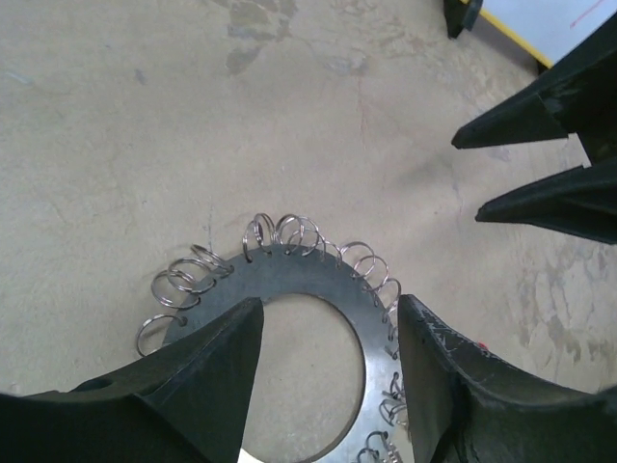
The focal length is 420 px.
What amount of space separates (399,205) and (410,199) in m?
0.01

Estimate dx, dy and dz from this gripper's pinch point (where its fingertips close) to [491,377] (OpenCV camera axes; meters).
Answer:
(0.025, 0.001, -0.075)

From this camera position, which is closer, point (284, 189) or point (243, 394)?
point (243, 394)

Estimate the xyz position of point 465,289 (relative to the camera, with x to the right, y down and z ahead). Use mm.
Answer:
(117, 43, 297)

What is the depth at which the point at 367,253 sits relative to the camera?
0.879ft

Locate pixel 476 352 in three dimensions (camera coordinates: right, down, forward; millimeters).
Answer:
(38, 27, 89)

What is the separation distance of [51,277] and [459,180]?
0.924 feet

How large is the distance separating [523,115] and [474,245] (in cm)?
14.4

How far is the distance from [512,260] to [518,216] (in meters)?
0.16

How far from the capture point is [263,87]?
0.27 meters

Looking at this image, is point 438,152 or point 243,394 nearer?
point 243,394

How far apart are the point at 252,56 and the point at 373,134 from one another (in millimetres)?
99

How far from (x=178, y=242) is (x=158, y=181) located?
34 millimetres

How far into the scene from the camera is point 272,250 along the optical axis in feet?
0.78

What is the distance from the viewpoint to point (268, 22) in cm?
29.0

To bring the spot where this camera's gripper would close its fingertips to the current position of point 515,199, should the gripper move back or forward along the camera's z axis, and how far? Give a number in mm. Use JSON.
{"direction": "forward", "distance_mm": 31}

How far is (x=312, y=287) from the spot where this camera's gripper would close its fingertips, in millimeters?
92

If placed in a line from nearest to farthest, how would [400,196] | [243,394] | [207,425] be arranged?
1. [207,425]
2. [243,394]
3. [400,196]

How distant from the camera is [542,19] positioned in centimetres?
39.4

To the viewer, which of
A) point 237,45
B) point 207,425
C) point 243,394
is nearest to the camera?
point 207,425

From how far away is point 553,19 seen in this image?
0.40m

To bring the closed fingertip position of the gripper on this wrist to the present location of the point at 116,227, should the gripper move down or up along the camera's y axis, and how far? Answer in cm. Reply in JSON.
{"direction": "up", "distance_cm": 2.8}

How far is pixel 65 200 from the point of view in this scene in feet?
0.66

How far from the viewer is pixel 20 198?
0.632ft

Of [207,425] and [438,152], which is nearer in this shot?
[207,425]

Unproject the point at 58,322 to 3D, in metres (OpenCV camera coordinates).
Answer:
(-0.104, 0.038, 0.184)

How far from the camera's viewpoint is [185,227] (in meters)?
0.22
